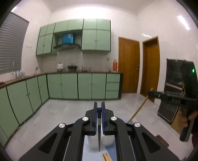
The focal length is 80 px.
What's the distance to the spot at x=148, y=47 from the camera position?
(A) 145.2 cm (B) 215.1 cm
(B)
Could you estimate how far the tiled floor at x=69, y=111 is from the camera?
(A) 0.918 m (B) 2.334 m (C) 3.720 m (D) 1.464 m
(D)
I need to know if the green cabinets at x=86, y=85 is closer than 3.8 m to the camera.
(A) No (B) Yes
(B)
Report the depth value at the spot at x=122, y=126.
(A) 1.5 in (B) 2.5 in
(B)
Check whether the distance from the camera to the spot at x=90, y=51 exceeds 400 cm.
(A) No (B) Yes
(A)
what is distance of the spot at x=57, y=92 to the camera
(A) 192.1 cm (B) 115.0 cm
(A)
